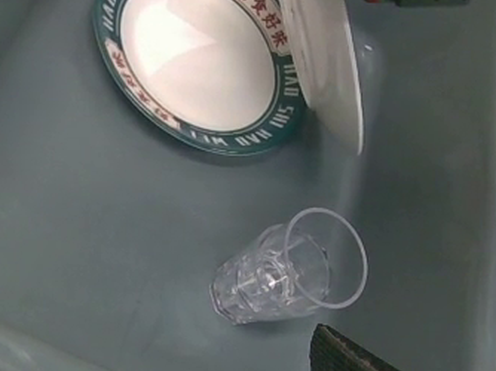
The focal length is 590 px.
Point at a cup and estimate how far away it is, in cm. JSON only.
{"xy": [305, 267], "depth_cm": 38.5}
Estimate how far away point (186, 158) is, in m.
0.465
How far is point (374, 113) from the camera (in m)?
0.565
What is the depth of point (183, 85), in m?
0.474
